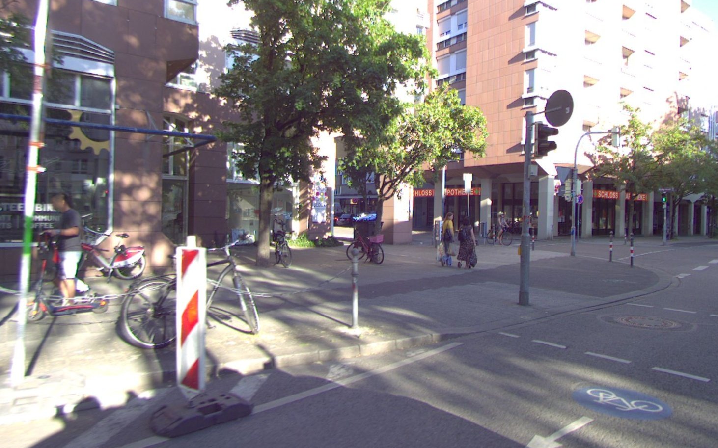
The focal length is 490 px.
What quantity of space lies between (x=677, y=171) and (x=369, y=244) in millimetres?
25126

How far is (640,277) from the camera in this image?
39.9 feet

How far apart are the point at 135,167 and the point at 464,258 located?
933 centimetres

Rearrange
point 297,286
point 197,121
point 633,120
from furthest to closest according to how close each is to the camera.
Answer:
1. point 633,120
2. point 197,121
3. point 297,286

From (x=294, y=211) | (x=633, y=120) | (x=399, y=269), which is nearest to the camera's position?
(x=399, y=269)

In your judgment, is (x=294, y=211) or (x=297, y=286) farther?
(x=294, y=211)

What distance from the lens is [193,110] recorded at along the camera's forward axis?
60.4ft

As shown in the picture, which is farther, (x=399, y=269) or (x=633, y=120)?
(x=633, y=120)

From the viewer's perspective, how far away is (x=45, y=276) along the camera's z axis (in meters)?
6.66

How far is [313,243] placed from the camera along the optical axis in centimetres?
2102

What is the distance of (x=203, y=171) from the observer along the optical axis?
18670mm

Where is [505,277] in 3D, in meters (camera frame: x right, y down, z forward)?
(3.67, 1.30, 12.27)

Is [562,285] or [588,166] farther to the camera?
[588,166]

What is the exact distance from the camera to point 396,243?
24161mm

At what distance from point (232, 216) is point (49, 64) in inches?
933

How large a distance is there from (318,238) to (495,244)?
869cm

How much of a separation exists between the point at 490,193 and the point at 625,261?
20.4m

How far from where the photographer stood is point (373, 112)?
1048 centimetres

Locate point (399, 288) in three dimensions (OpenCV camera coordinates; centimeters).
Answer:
(82, 129, 1012)

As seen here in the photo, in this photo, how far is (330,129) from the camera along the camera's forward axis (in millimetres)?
13266

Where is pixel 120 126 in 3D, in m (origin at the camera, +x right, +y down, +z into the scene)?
(-4.85, -1.91, 9.82)

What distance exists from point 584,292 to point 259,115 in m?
8.41

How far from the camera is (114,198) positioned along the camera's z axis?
1089 centimetres
